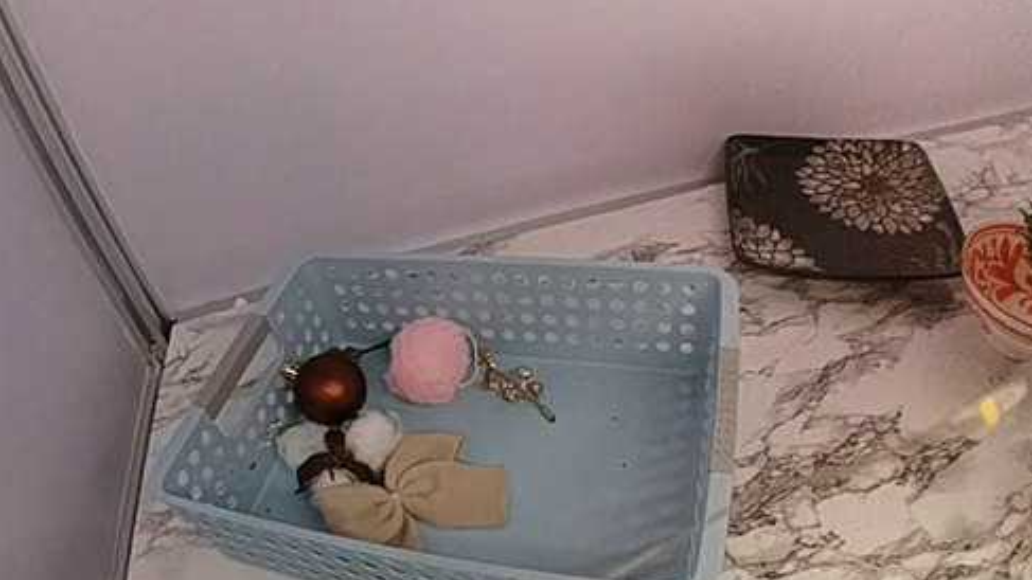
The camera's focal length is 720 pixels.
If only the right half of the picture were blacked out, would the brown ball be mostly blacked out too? No
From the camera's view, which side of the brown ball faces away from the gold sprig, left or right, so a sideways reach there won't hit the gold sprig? Left
